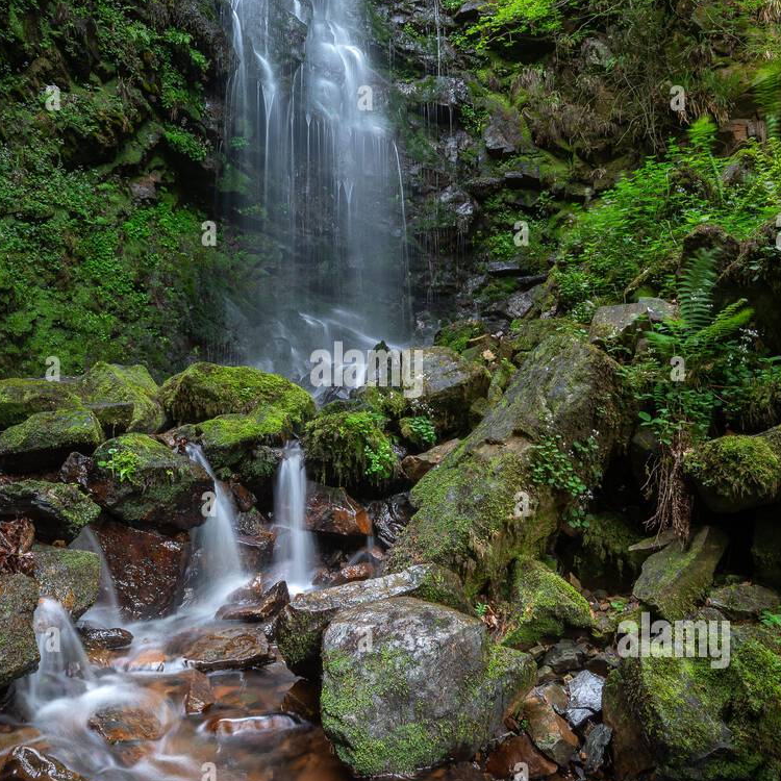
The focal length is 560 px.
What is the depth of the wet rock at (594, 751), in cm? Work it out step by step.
Opposite edges: (601, 722), (589, 773)
Actual size ≈ 29.2 cm
Size in the image = sqrt((601 - 589)^2 + (773 - 722)^2) = 52 px
Depth = focal length * actual size / size in the image = 560 * 29.2 / 52 = 314.5 cm
